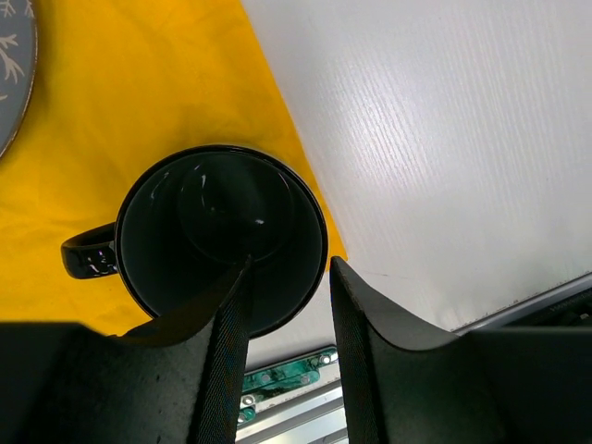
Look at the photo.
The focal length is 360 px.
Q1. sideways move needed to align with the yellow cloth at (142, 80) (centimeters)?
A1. 8.8 centimeters left.

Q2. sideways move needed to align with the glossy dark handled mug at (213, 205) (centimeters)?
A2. 4.6 centimeters left.

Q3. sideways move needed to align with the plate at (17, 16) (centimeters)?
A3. 14.2 centimeters left.

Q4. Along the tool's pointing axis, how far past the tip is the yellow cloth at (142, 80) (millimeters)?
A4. 115 millimeters.

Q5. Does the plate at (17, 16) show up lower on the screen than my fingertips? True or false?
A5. False.

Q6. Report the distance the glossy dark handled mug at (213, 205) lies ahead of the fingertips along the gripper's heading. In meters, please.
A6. 0.059 meters.

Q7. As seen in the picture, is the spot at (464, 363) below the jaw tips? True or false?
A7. True.

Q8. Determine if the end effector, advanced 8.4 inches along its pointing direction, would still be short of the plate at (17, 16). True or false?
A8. False.

